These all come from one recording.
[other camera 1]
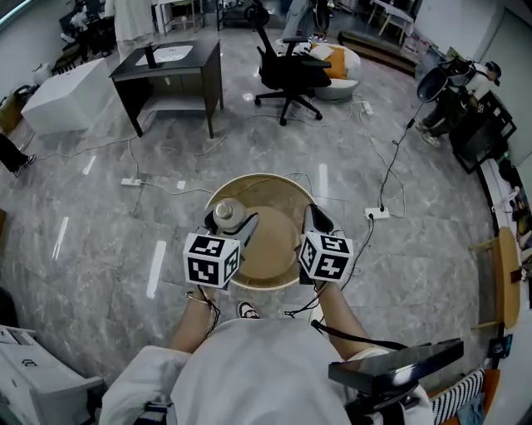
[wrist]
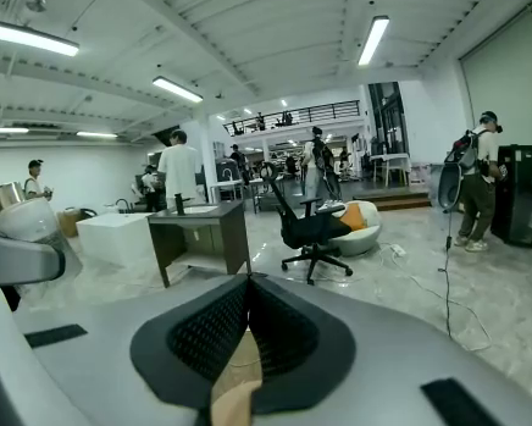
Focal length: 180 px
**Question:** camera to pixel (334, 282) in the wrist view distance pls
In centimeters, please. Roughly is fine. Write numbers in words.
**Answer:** One hundred fifty-nine centimetres.

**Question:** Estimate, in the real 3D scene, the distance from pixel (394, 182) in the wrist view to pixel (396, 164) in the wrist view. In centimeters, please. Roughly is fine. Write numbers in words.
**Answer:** Sixty-one centimetres.

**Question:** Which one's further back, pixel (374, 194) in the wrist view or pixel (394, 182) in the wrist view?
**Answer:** Pixel (394, 182) in the wrist view.

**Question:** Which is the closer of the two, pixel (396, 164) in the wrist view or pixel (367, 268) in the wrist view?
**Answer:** Pixel (367, 268) in the wrist view.

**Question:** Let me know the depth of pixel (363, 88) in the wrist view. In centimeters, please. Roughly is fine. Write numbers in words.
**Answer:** Five hundred thirty-two centimetres.

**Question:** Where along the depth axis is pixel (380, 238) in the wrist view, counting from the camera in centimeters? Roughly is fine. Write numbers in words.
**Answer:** Two hundred twenty-six centimetres.

